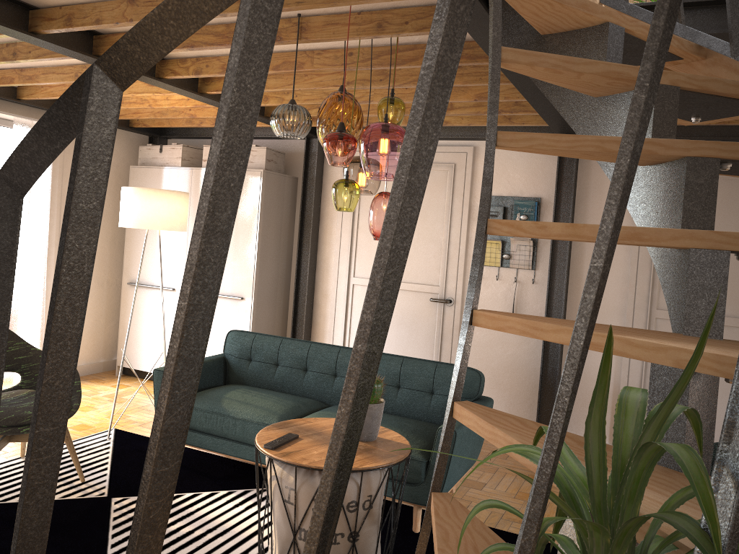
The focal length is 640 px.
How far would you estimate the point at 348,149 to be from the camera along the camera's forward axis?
2685 mm

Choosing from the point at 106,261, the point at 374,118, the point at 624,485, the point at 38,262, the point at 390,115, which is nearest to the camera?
the point at 624,485

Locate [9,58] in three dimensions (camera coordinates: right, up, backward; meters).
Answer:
(-2.14, 1.13, -3.80)

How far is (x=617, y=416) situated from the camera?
33.0 inches

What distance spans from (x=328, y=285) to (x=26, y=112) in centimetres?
287

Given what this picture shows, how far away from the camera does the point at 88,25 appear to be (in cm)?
298

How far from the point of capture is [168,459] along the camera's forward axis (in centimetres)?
69

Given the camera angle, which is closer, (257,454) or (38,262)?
(257,454)

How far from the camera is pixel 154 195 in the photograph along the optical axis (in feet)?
14.1

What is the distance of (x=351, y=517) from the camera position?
2.49 metres

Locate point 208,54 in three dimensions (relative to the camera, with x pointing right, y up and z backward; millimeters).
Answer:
(-943, 1148, -3756)

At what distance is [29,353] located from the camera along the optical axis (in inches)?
152

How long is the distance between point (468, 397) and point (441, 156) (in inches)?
89.4

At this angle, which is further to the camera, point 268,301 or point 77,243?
point 268,301

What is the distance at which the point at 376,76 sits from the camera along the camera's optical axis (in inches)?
148

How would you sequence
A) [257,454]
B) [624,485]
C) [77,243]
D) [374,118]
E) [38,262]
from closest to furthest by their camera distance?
[77,243] → [624,485] → [257,454] → [374,118] → [38,262]

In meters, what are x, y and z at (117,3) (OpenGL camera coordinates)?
(-1.14, 1.12, -2.90)

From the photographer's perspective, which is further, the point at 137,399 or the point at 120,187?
the point at 120,187

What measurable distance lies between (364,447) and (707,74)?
6.38ft

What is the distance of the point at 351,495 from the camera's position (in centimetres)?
247

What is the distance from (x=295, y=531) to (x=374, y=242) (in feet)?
10.9

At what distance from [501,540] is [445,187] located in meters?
4.15

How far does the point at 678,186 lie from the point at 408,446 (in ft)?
5.40
